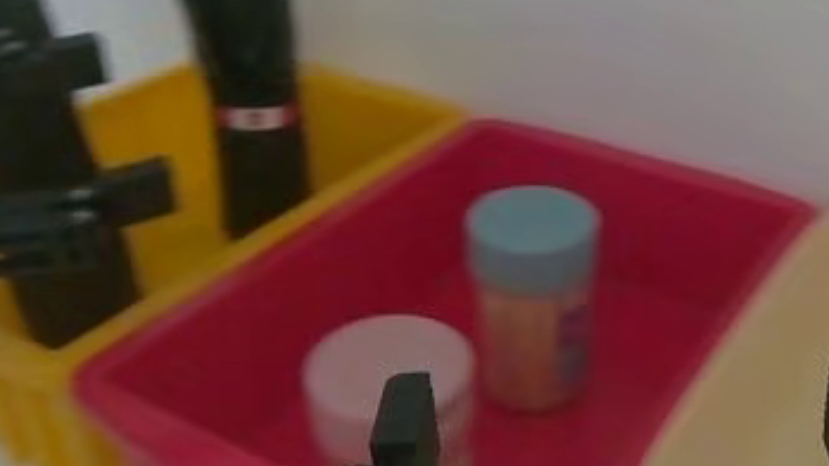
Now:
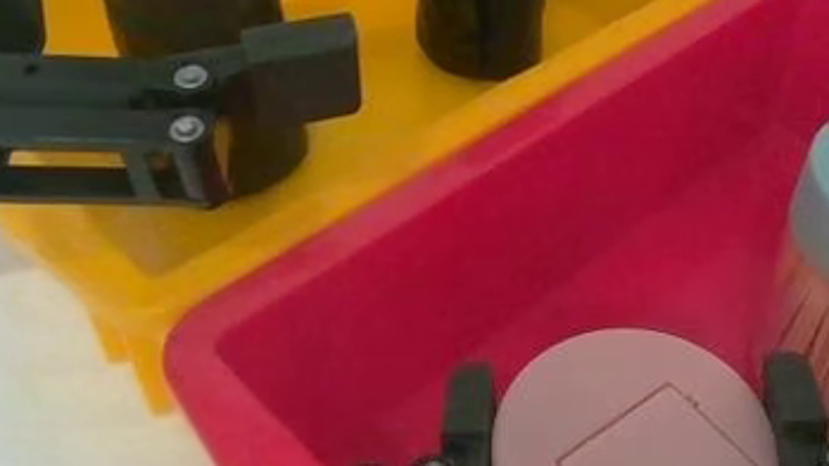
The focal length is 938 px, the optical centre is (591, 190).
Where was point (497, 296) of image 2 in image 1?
[296, 361]
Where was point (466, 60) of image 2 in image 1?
hidden
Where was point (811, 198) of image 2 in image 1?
[474, 240]
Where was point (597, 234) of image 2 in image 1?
[363, 317]
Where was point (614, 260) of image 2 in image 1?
hidden
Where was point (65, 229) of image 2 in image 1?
out of view
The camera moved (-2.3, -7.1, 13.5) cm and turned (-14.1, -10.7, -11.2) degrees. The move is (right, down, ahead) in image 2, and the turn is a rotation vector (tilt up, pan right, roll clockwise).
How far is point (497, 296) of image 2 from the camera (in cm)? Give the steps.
Match in image 1: (296, 361)
Lens distortion: small
With the camera's turn undone = (296, 361) rotated by (14.1, 10.7, 11.2) degrees = (477, 86)
Shift in y = 86 - 296 = -210 px
Pixels from centre = 86 - 190 = -104 px
Depth = (focal length * move down - pixels from centre * move ahead) / shift = (938 * (-7.1) - (-104) * 13.5) / (-210) = (-6659.8 - (-1404)) / (-210) = -5255.8 / (-210) = 25.0 cm
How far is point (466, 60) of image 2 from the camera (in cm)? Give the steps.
Match in image 1: hidden, so can't triangulate
Estimated depth ~ 33.9 cm
